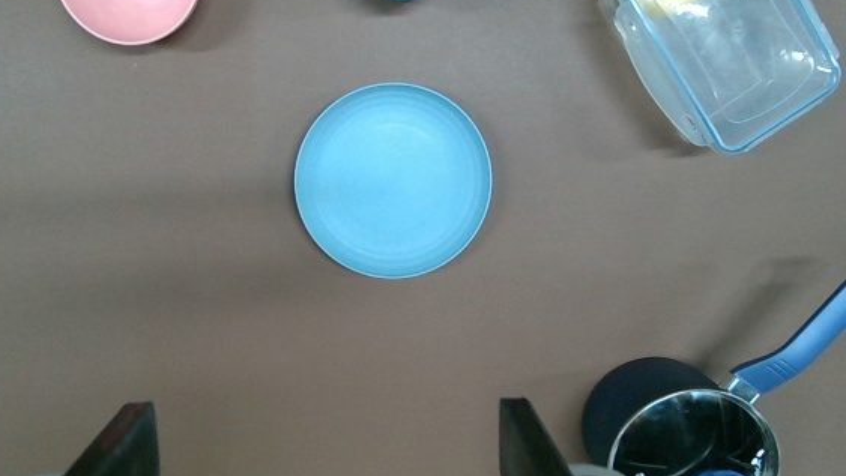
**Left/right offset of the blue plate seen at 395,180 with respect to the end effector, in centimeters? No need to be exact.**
Right 4 centimeters.

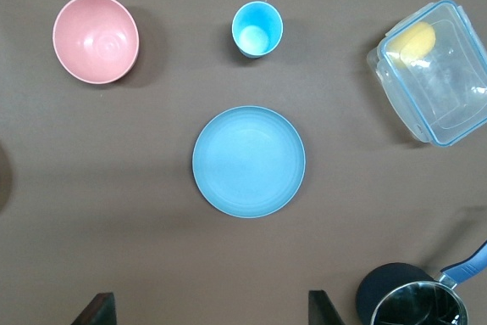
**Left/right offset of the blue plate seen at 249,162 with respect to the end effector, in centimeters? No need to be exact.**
Right 4 centimeters.

